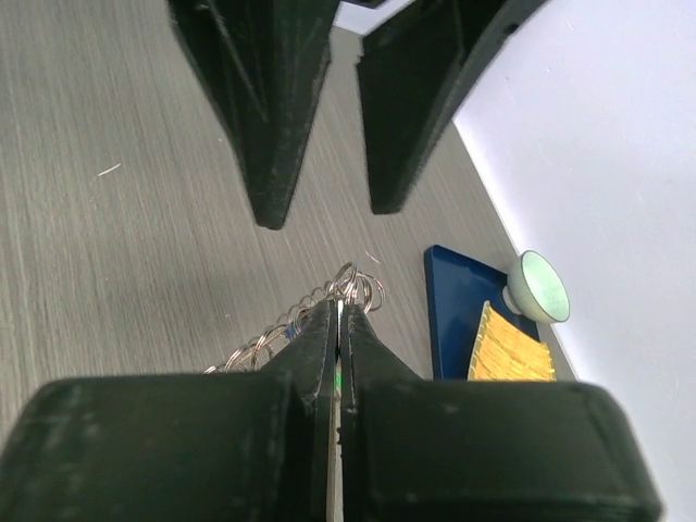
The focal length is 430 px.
The spot at pixel (149, 188) is farther from the camera than the spot at pixel (24, 334) by 4.0 inches.
The camera is separated from the spot at pixel (340, 125) by 23.7 inches.
Of the spot at pixel (27, 82) and the spot at pixel (477, 241), the one in front from the camera's view is the spot at pixel (27, 82).
The spot at pixel (103, 181) and the spot at pixel (505, 497) are 16.6 inches apart.
